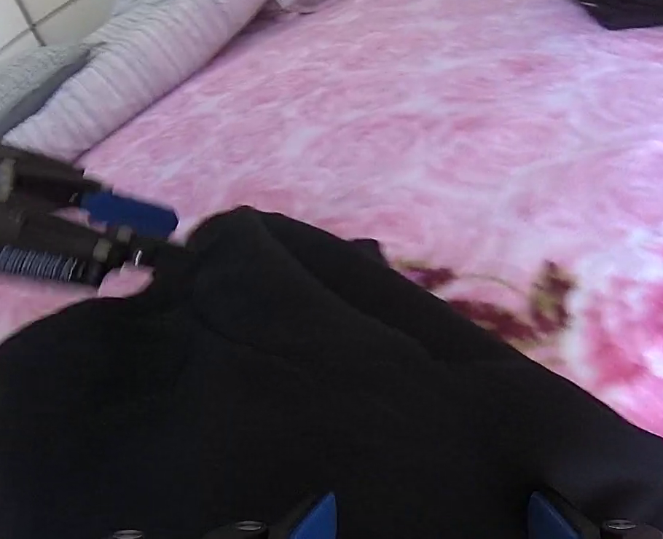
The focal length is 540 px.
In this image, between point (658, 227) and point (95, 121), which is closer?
point (658, 227)

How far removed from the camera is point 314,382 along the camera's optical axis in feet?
0.62

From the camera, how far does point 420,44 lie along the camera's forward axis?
1.921 ft

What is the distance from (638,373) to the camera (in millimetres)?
207

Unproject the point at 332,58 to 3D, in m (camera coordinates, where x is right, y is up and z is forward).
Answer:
(-0.006, 0.260, 0.636)

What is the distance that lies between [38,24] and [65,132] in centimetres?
139.8

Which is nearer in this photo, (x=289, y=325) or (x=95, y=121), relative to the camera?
(x=289, y=325)

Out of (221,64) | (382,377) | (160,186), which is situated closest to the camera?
(382,377)

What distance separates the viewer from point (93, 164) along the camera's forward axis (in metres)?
0.69

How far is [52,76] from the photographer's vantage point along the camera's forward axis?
78.9cm

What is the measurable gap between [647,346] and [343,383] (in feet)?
0.47

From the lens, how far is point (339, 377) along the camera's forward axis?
0.606 ft

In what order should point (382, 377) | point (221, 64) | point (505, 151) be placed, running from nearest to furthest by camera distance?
point (382, 377)
point (505, 151)
point (221, 64)

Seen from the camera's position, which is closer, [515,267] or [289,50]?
[515,267]

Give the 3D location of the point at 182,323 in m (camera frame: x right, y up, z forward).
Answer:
(-0.069, -0.023, 0.243)

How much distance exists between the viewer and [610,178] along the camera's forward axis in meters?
0.31

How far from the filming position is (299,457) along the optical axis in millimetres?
169

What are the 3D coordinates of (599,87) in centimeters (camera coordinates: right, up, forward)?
(21.4, 16.2, 39.9)

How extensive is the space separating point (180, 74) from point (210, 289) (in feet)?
2.11

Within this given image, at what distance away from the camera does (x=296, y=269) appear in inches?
9.09

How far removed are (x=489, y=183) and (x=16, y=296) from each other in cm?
48.0

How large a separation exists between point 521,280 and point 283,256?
0.12 m
